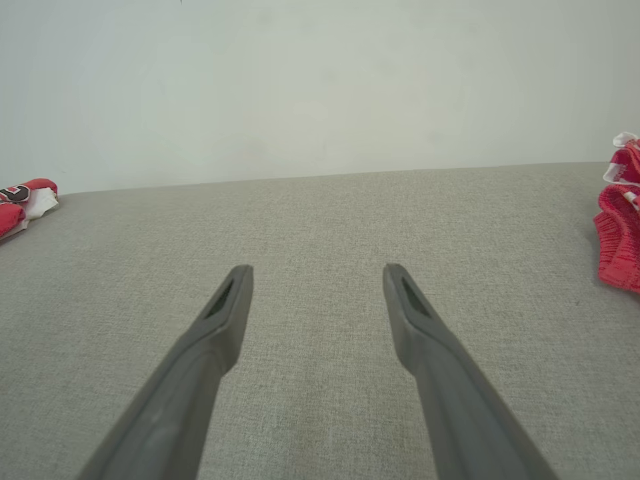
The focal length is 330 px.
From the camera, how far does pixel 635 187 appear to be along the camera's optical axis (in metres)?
0.218

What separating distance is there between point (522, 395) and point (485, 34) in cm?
46.5

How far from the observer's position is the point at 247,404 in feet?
0.609

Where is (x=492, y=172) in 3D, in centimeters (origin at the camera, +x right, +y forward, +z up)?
(20.6, 38.6, 8.1)

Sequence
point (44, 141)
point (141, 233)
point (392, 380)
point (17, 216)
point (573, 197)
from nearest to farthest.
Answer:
point (392, 380) → point (573, 197) → point (141, 233) → point (17, 216) → point (44, 141)

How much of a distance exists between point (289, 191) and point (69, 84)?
0.479 m

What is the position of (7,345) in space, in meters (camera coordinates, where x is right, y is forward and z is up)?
(-0.243, 0.250, -0.082)

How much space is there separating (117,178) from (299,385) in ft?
2.103

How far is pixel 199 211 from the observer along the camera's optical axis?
378mm

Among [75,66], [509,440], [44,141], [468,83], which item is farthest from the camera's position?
[44,141]

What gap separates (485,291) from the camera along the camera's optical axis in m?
0.221

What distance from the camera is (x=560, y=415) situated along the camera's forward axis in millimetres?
155

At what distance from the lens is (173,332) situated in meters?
0.232

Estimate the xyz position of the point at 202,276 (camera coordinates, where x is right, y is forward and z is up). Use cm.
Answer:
(-9.7, 27.4, -3.0)

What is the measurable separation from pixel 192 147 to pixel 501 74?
51.0cm

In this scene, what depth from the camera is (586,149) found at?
48.8cm

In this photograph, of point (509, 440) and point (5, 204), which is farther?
point (5, 204)

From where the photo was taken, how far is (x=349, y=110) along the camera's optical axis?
0.517 m

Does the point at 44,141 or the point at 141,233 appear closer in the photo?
the point at 141,233

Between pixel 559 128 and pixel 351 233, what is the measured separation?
16.30 inches

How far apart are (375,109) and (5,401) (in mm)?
523

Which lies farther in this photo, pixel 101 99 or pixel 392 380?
pixel 101 99

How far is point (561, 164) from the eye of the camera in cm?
39.0
